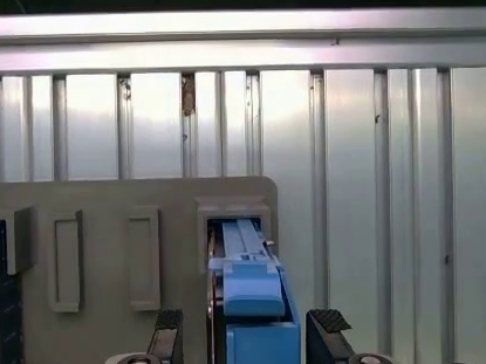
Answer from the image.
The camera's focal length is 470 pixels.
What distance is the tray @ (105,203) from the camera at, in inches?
Somewhere near 10.8 inches.
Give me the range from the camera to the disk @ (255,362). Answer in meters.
Its depth is about 0.131 meters.
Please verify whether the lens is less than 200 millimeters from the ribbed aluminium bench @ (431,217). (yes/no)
no
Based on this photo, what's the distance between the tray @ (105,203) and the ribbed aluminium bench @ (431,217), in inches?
7.9 inches or so.
